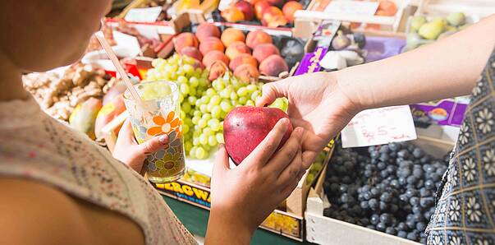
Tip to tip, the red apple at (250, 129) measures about 92mm.
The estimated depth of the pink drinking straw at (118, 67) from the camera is 716mm.
